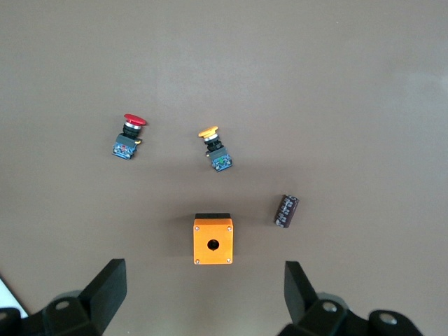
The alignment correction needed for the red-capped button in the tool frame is 14.6 centimeters left and 10.8 centimeters up.
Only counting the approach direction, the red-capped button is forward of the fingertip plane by 33.4 centimeters.
